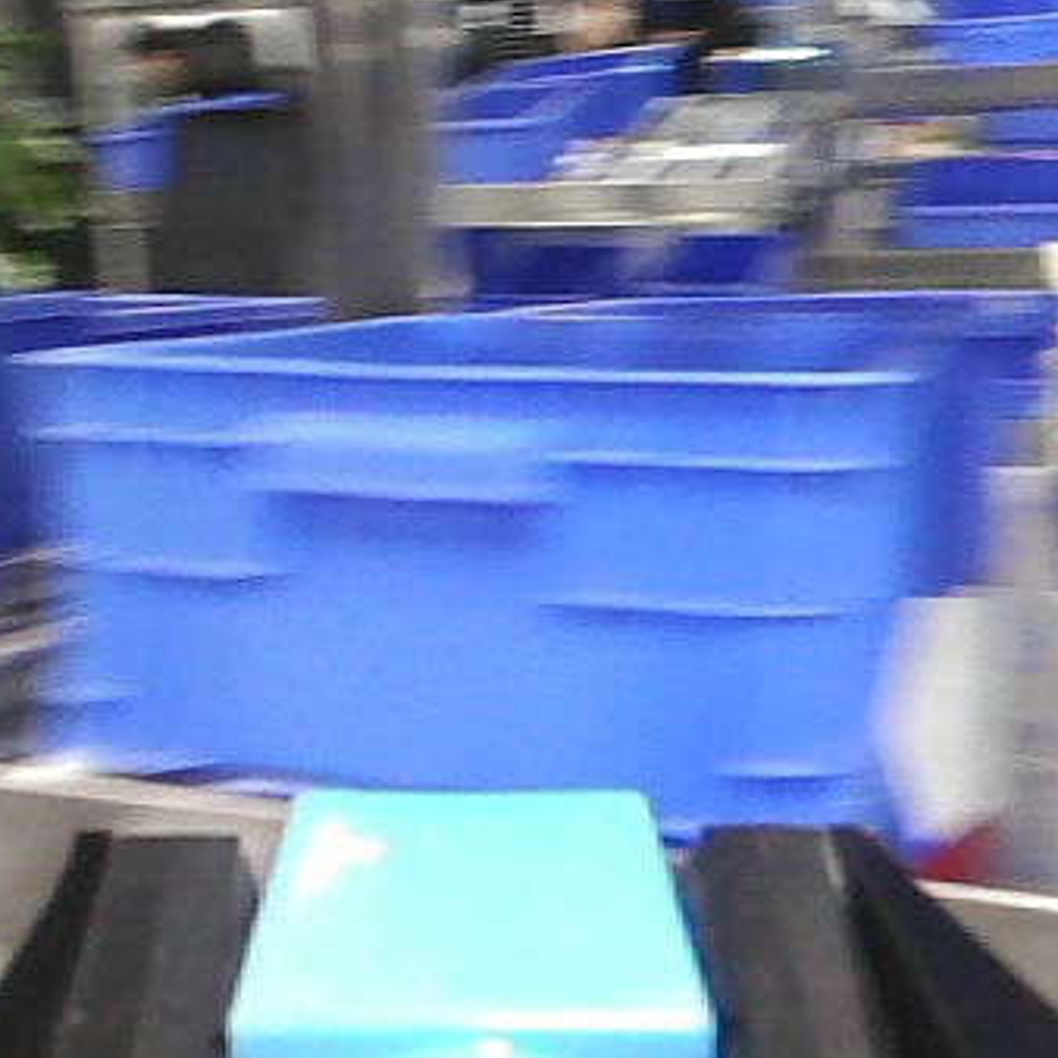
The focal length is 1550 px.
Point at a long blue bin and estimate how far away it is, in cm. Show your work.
Position in the image: (496, 549)
Endpoints: (66, 561), (911, 579)
Size in pixels = √((911 - 66)² + (579 - 561)²) = 845 px
Physical size ≈ 32.0 cm
Distance = focal length × physical size / size in pixels = 1550 × 32.0 / 845 = 58.7 cm
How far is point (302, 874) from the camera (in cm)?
10.7
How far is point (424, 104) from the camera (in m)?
1.084
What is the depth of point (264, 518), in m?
0.567
